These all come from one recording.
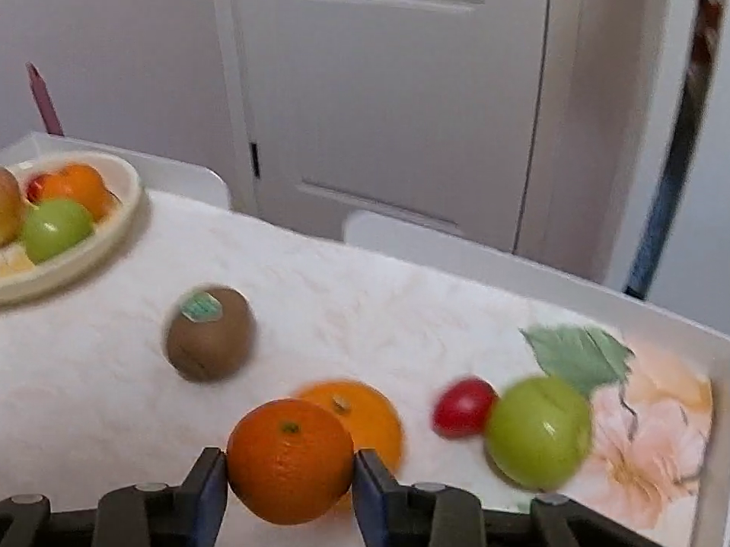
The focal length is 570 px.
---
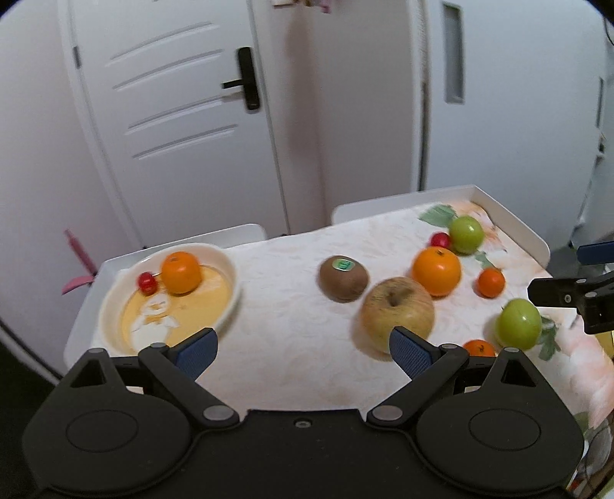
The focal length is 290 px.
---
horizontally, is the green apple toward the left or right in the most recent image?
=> right
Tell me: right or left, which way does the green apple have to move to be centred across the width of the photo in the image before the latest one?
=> left
